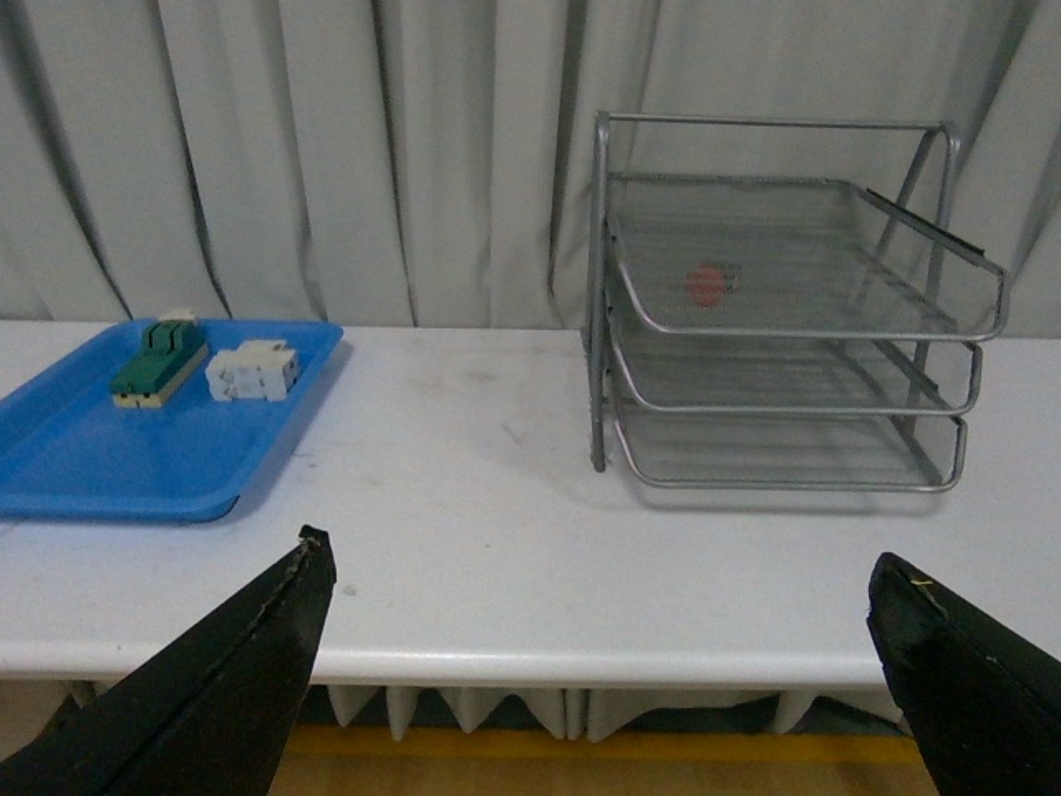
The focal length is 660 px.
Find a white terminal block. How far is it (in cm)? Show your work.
Pixel: (254, 368)
Endpoints: (206, 371), (299, 371)
Span in pixels = 299 − 206 = 93 px
Actual span ≈ 8.4 cm
Depth = focal length × actual span ÷ span in pixels = 660 × 8.4 ÷ 93 = 59.6 cm
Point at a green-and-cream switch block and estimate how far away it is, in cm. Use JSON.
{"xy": [158, 362], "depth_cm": 63.7}
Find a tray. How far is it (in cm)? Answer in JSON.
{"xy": [100, 458], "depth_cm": 55.8}
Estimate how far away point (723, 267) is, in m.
0.68
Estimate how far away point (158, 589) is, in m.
0.43
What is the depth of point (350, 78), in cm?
61.4
